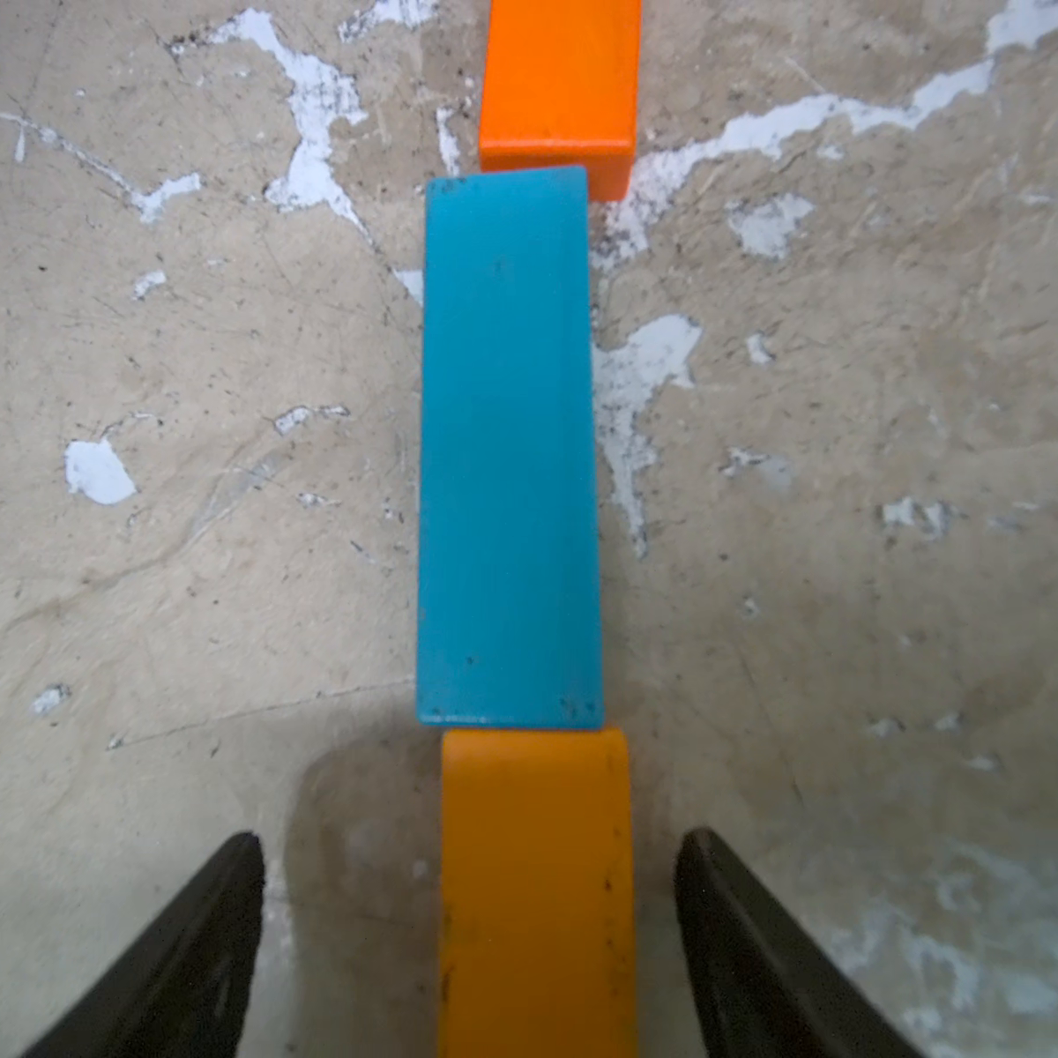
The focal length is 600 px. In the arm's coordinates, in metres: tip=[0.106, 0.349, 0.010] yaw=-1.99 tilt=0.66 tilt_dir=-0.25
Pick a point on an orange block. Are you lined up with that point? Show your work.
Orange block: at (539, 905)
Spot straight below the gripper: (469, 868)
Error right in the picture: about 0.011 m
Error up in the picture: about -0.002 m
Picture right, in the arm's axes = (cos(yaw), sin(yaw)) = (cos(-1.99), sin(-1.99)) = (-0.407, -0.913)
Picture up, in the arm's axes = (-sin(yaw), cos(yaw)) = (0.913, -0.407)
Move = error right * picture right + error up * picture up = 0.011 * (-0.407, -0.913) + (-0.002) * (0.913, -0.407) = (-0.006, -0.009) m
New position = tip + move = (0.106, 0.349) + (-0.006, -0.009) = (0.100, 0.340) m
Distance to move = sqrt((-0.006)^2 + (-0.009)^2) = 0.011 m
Lined up (within 0.02 m)? 0.011 < 0.02, so yes
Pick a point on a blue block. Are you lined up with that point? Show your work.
Blue block: at (510, 575)
Spot straight below the gripper: (469, 868)
Error right in the picture: about 0.007 m
Error up in the picture: about 0.044 m
Picture right, in the arm's axes = (cos(yaw), sin(yaw)) = (cos(-1.99), sin(-1.99)) = (-0.407, -0.913)
Picture up, in the arm's axes = (-sin(yaw), cos(yaw)) = (0.913, -0.407)
Move = error right * picture right + error up * picture up = 0.007 * (-0.407, -0.913) + 0.044 * (0.913, -0.407) = (0.037, -0.024) m
New position = tip + move = (0.106, 0.349) + (0.037, -0.024) = (0.143, 0.325) m
Distance to move = sqrt(0.037^2 + (-0.024)^2) = 0.044 m
Lined up (within 0.02 m)? 0.044 >= 0.02, so no
